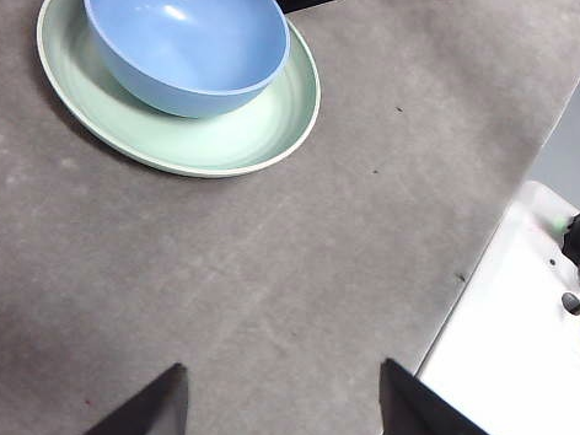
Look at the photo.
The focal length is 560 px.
Less than 30 in from the camera: is that where the bowl at column 187, row 28 is? (yes/no)
Yes
How much distance separates the camera from the tabletop at column 192, row 291?
Approximately 13.5 in
Work out how far pixel column 65, row 125 is from the camera's viewpoint.
Approximately 14.5 in
the depth at the plate at column 252, row 134?
Approximately 16.5 in
Range to pixel column 267, row 195?
Approximately 15.9 in
